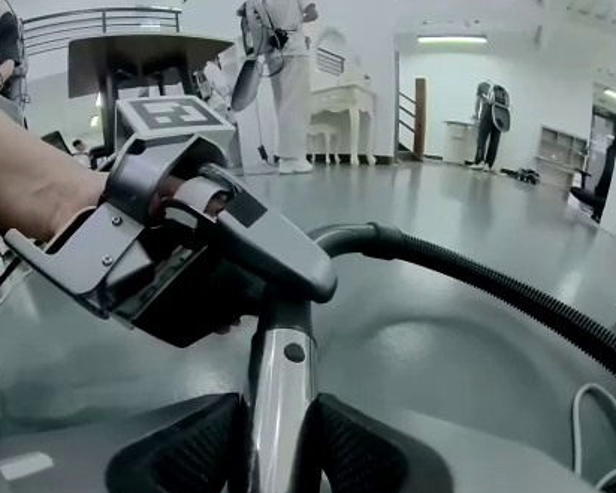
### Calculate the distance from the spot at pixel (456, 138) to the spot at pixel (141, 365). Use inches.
203.6 inches

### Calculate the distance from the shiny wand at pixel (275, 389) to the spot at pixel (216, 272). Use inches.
3.2 inches

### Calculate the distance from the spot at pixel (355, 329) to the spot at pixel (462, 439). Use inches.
6.8 inches

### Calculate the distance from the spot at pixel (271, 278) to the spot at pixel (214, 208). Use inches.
2.0 inches

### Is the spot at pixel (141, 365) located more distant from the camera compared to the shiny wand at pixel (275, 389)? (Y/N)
Y

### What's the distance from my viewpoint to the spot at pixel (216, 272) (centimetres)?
13.5 centimetres

